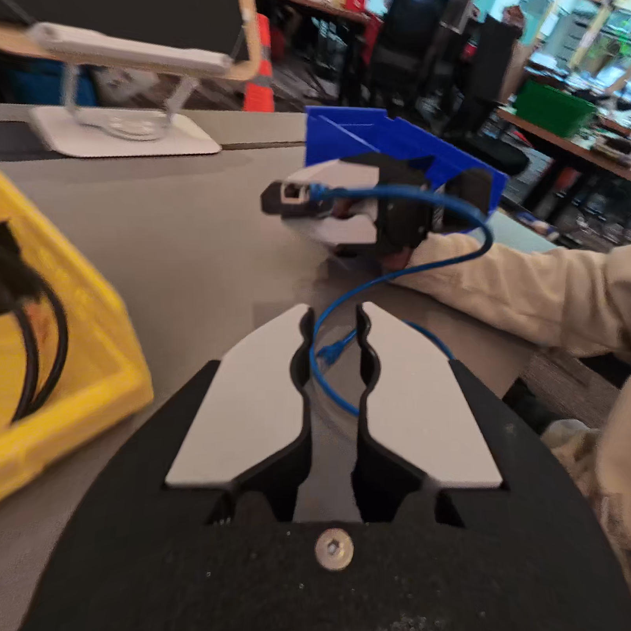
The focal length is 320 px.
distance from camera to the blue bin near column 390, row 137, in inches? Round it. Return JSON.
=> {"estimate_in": 25}
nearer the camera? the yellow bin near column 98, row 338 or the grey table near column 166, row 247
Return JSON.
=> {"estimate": "yellow bin"}
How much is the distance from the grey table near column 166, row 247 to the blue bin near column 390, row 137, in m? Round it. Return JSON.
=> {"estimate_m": 0.50}
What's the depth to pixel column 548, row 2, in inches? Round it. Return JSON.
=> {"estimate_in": 187}
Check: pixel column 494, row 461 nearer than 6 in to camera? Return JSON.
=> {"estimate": true}
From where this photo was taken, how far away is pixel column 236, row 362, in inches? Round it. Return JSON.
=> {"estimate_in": 4}
